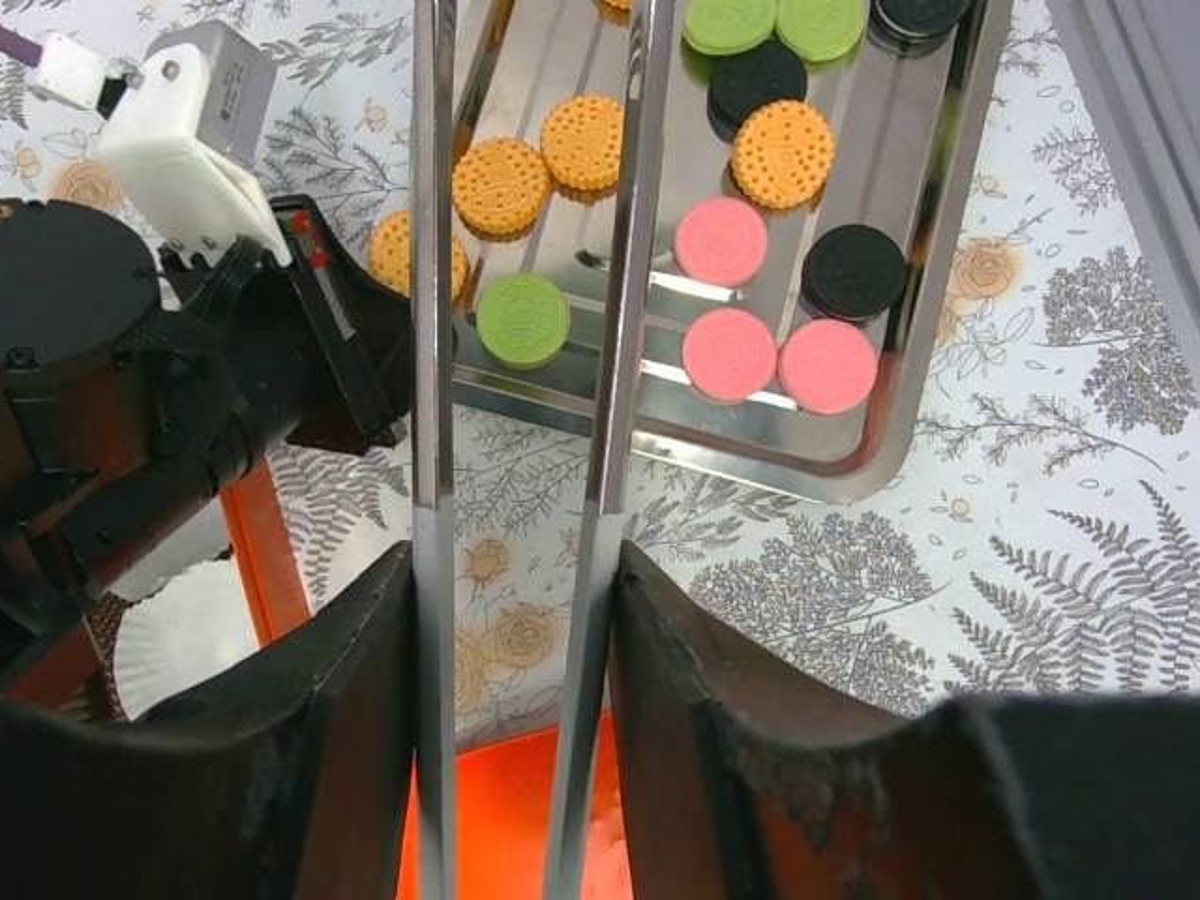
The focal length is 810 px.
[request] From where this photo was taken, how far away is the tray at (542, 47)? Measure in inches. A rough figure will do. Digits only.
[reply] 17
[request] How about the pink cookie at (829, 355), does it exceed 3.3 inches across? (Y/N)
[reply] N
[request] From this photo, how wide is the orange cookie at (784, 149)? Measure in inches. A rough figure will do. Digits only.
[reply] 2
